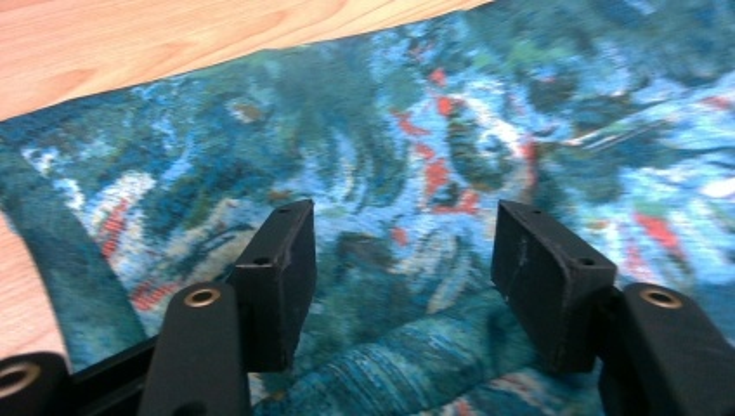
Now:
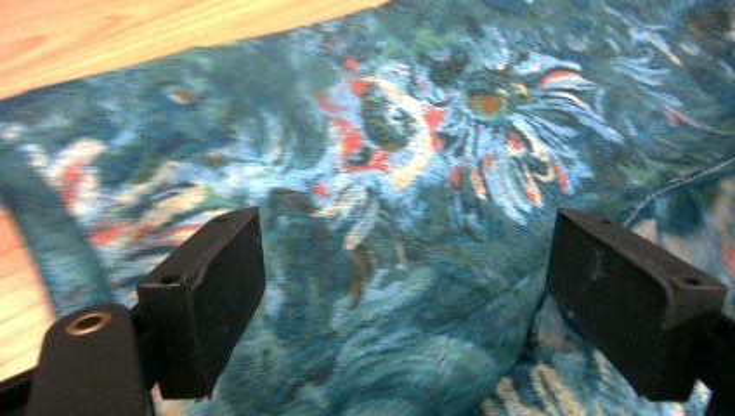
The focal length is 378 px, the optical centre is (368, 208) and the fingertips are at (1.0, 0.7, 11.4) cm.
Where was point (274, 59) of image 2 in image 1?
[352, 67]
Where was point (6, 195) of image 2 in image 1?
[29, 243]
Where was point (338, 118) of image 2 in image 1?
[421, 144]
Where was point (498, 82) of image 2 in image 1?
[613, 113]
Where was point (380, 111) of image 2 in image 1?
[469, 138]
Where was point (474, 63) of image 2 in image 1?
[583, 89]
